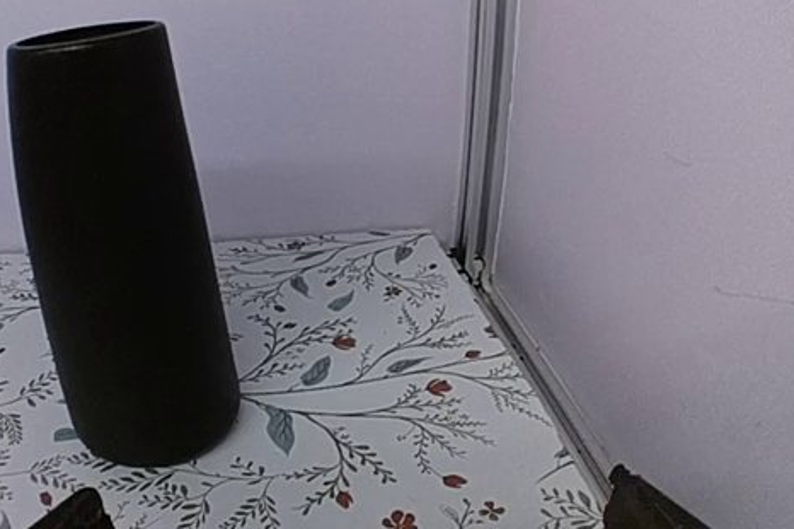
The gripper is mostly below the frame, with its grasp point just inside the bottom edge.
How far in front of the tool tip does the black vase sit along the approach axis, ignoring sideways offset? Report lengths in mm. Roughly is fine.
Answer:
138 mm
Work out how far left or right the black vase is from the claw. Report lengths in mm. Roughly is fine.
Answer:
95 mm to the left
